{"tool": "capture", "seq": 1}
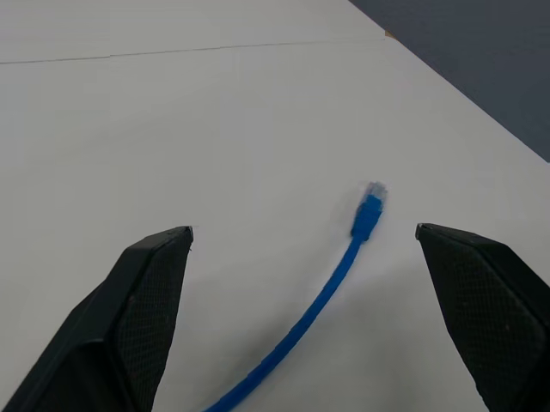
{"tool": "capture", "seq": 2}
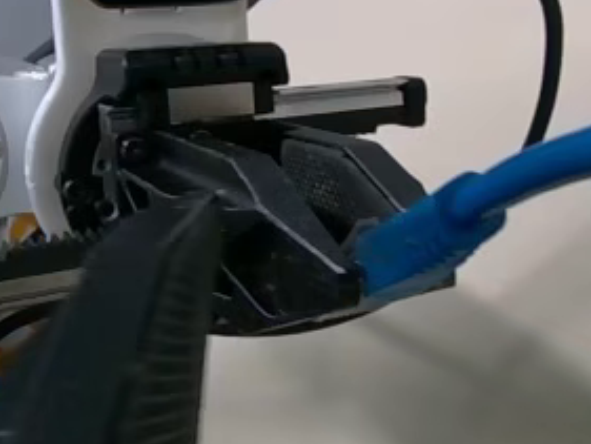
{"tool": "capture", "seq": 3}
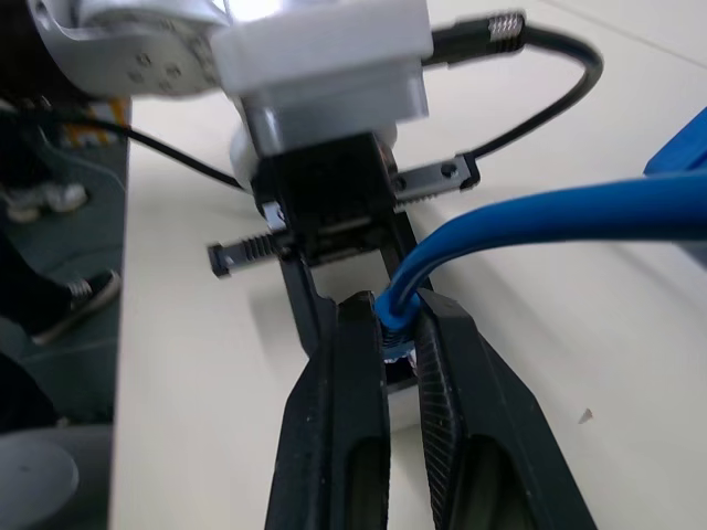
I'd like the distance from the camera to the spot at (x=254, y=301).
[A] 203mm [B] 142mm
[A] 203mm
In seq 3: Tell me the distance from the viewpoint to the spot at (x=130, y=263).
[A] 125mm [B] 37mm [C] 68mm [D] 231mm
[D] 231mm
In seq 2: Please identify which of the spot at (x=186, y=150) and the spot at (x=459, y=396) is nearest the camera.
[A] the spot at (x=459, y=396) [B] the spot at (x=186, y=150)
[B] the spot at (x=186, y=150)
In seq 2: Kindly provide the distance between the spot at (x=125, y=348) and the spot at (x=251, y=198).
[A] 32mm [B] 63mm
[B] 63mm
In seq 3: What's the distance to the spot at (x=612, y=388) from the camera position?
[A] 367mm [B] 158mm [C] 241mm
[B] 158mm
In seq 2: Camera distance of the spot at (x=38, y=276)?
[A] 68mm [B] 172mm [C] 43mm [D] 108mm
[B] 172mm
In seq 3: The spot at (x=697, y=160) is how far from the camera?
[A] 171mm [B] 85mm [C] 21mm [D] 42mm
[A] 171mm
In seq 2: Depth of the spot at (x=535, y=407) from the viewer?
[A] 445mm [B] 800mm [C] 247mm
[C] 247mm
